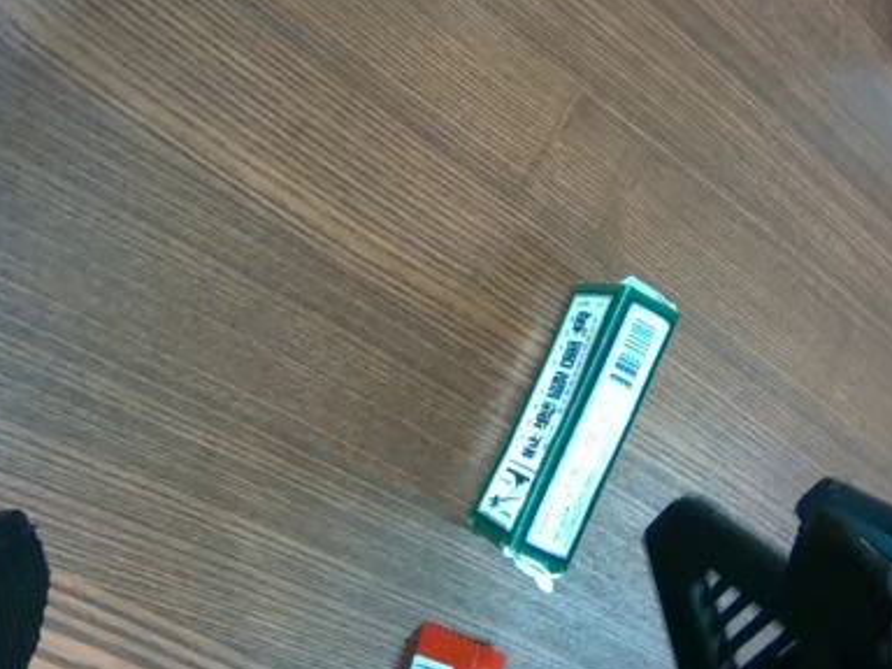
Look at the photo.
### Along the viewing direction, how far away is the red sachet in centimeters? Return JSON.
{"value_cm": 25.7}

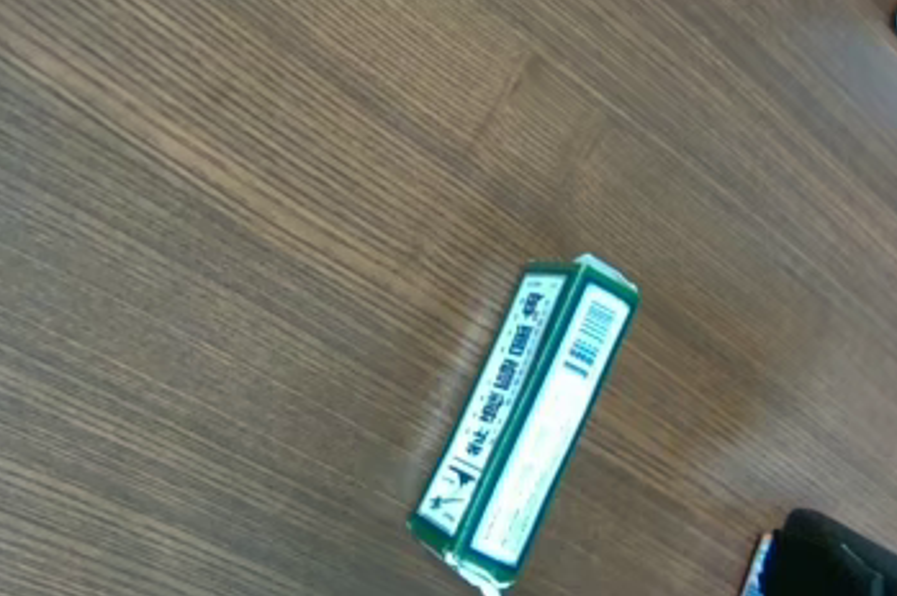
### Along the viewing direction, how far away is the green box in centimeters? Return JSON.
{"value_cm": 23.6}

